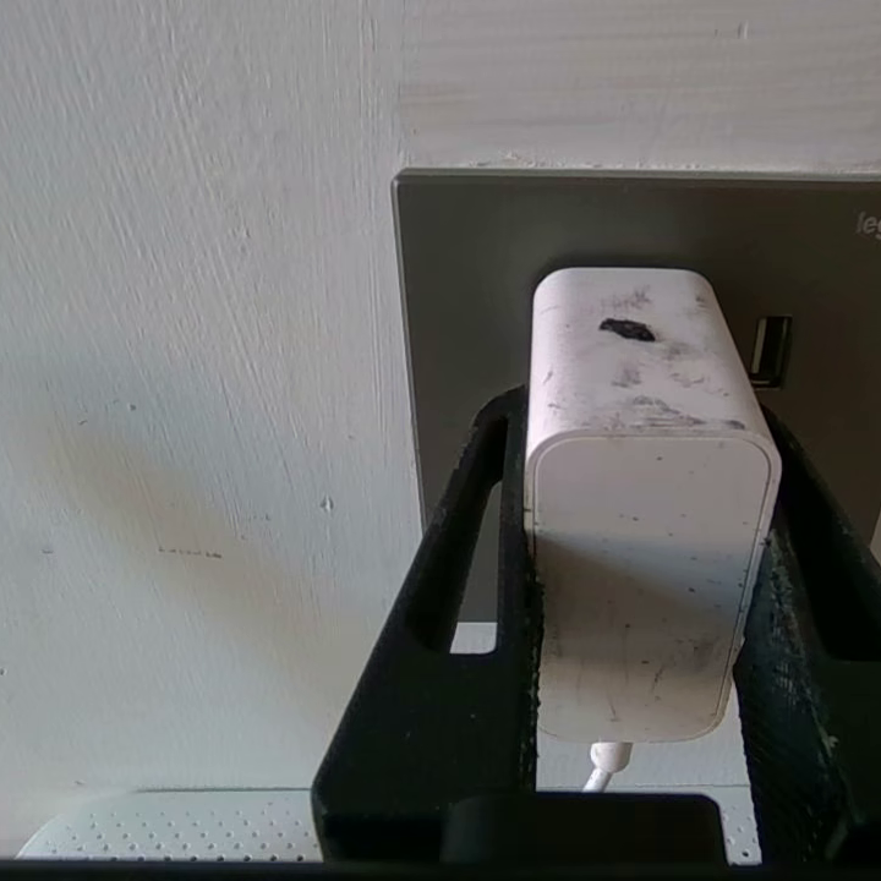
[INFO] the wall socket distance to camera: 12.5 centimetres
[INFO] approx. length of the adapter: 7.1 centimetres
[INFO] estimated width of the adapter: 3.0 centimetres
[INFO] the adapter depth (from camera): 9.4 centimetres
